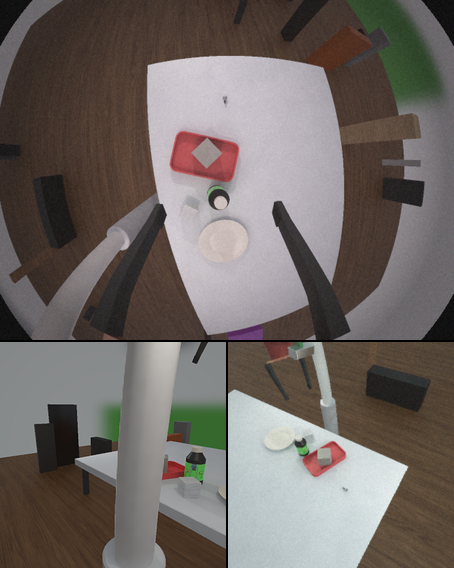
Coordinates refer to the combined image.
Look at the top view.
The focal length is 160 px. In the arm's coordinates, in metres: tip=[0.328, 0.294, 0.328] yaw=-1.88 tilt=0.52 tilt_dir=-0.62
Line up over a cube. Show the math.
Cube: pixel (206, 153)
Where the gripper would land: (205, 176)
Offset right in the image ≈ 0.005 m
Offset up in the image ≈ 0.064 m
Image right, in the arm's axes = (cos(yaw), sin(yaw)) = (cos(-1.88), sin(-1.88)) = (-0.304, -0.953)
Image up, in the arm's axes = (-sin(yaw), cos(yaw)) = (0.953, -0.304)
Move = offset right × image right + offset up × image up = 0.005 × (-0.304, -0.953) + 0.064 × (0.953, -0.304) = (0.059, -0.024) m
New position = tip + move = (0.328, 0.294) + (0.059, -0.024) = (0.387, 0.270) m
Distance to move = √(0.059² + (-0.024)²) = 0.064 m
Already lined up (within 0.02 m)? 0.064 ≥ 0.02, so no
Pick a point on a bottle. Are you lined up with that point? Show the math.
Bottle: pixel (217, 198)
Where the gripper would land: (205, 176)
Offset right in the image ≈ 0.024 m
Offset up in the image ≈ -0.042 m
Image right, in the arm's axes = (cos(yaw), sin(yaw)) = (cos(-1.88), sin(-1.88)) = (-0.304, -0.953)
Image up, in the arm's axes = (-sin(yaw), cos(yaw)) = (0.953, -0.304)
Move = offset right × image right + offset up × image up = 0.024 × (-0.304, -0.953) + (-0.042) × (0.953, -0.304) = (-0.047, -0.010) m
New position = tip + move = (0.328, 0.294) + (-0.047, -0.010) = (0.281, 0.284) m
Distance to move = √((-0.047)² + (-0.010)²) = 0.048 m
Lined up (within 0.02 m)? 0.048 ≥ 0.02, so no
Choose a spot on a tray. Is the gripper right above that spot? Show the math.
Tray: pixel (193, 167)
Where the gripper would land: (205, 176)
Offset right in the image ≈ -0.032 m
Offset up in the image ≈ 0.027 m
Image right, in the arm's axes = (cos(yaw), sin(yaw)) = (cos(-1.88), sin(-1.88)) = (-0.304, -0.953)
Image up, in the arm's axes = (-sin(yaw), cos(yaw)) = (0.953, -0.304)
Move = offset right × image right + offset up × image up = -0.032 × (-0.304, -0.953) + 0.027 × (0.953, -0.304) = (0.035, 0.022) m
New position = tip + move = (0.328, 0.294) + (0.035, 0.022) = (0.363, 0.316) m
Distance to move = √(0.035² + 0.022²) = 0.041 m
Lined up (within 0.02 m)? 0.041 ≥ 0.02, so no
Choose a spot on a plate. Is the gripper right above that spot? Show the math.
Plate: pixel (223, 241)
Where the gripper would land: (205, 176)
Offset right in the image ≈ 0.046 m
Offset up in the image ≈ -0.214 m
Image right, in the arm's axes = (cos(yaw), sin(yaw)) = (cos(-1.88), sin(-1.88)) = (-0.304, -0.953)
Image up, in the arm's axes = (-sin(yaw), cos(yaw)) = (0.953, -0.304)
Move = offset right × image right + offset up × image up = 0.046 × (-0.304, -0.953) + (-0.214) × (0.953, -0.304) = (-0.218, 0.021) m
New position = tip + move = (0.328, 0.294) + (-0.218, 0.021) = (0.110, 0.315) m
Distance to move = √((-0.218)² + 0.021²) = 0.219 m
Lined up (within 0.02 m)? 0.219 ≥ 0.02, so no
